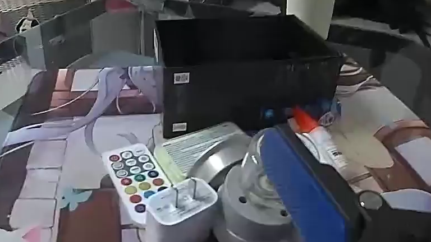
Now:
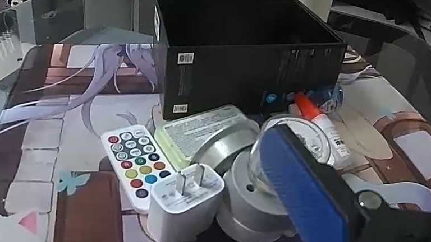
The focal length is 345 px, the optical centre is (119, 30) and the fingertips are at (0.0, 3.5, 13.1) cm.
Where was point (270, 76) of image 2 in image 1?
[266, 92]
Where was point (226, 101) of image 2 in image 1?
[224, 118]
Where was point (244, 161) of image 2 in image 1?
[237, 174]
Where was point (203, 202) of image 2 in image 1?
[196, 214]
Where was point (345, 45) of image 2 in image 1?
[342, 57]
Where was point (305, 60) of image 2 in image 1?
[300, 74]
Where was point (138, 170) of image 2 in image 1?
[137, 186]
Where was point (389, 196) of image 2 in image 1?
[390, 199]
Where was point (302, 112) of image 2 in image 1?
[300, 126]
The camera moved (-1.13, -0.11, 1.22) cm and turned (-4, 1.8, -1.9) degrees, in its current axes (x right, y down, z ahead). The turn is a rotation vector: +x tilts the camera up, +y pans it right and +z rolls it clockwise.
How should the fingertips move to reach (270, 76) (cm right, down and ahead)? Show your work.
Same point in image 1: (266, 92)
Lens distortion: large, but it has little effect on this depth
Corrected for the turn = (266, 92) rotated by (4, -1.8, 1.9) degrees = (250, 71)
Disparity in x = 250 - 270 = -20 px
Pixels from centre = 250 - 119 = 131 px
Depth = (focal length * move right - pixels from centre * move ahead) / disparity = (345 * (-1.13) - 131 * 1.22) / (-20) = (-389.85 - 159.82) / (-20) = -549.67 / (-20) = 27.5 cm
Right of the camera: about 13.0 cm
Down from the camera: about 4.0 cm
Offset = (right, down, depth) - fingertips = (13.0, 4.0, 27.5) - (0.0, 3.5, 13.1) = (13.0, 0.5, 14.4) cm
Would closing now pinch that exact spot? no
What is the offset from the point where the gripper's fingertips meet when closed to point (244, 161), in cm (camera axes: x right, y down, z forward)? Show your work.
Same point in image 1: (237, 174)
Lens distortion: large, but it has little effect on this depth
Corrected for the turn = (237, 174) rotated by (4, -1.8, 1.9) degrees = (218, 149)
Disparity in x = 218 - 244 = -26 px
Pixels from centre = 218 - 119 = 99 px
Depth = (focal length * move right - pixels from centre * move ahead) / disparity = (345 * (-1.13) - 99 * 1.22) / (-26) = (-389.85 - 120.78) / (-26) = -510.63 / (-26) = 19.6 cm
Right of the camera: about 7.9 cm
Down from the camera: about 8.3 cm
Offset = (right, down, depth) - fingertips = (7.9, 8.3, 19.6) - (0.0, 3.5, 13.1) = (7.9, 4.8, 6.5) cm
Would closing now pinch that exact spot? no
